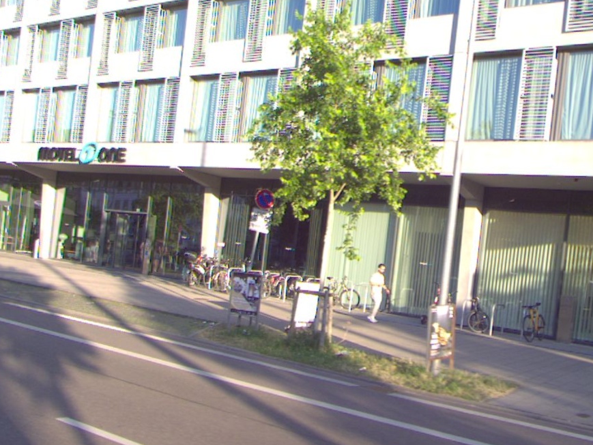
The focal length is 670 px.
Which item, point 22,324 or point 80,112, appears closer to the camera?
point 22,324

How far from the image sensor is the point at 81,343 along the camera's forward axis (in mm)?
11337

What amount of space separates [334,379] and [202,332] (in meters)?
4.76

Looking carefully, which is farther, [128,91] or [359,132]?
[128,91]

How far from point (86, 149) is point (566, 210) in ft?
65.2

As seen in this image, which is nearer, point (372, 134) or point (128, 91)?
point (372, 134)

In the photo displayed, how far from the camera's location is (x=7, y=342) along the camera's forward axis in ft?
34.5

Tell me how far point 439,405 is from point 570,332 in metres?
9.97

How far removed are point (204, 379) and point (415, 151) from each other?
6.57 meters

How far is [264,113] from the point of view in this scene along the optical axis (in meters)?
12.9

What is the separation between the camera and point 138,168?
92.5 ft

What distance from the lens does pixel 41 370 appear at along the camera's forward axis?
8508 millimetres

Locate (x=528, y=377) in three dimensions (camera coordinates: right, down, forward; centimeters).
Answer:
(427, 274, 1180)

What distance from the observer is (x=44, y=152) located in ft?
104

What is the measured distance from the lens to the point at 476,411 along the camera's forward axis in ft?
29.7

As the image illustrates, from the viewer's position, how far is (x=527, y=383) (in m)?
11.3

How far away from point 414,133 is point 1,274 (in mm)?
16977

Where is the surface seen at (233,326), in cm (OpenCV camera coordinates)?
(-137, 227, 1536)

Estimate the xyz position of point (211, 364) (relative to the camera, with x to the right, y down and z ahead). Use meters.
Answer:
(-1.32, 2.17, 10.74)

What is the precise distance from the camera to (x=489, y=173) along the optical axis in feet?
58.3

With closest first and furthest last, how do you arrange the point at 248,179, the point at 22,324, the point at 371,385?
the point at 371,385 < the point at 22,324 < the point at 248,179

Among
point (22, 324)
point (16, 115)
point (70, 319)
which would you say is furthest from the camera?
point (16, 115)

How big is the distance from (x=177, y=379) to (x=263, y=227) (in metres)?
6.23
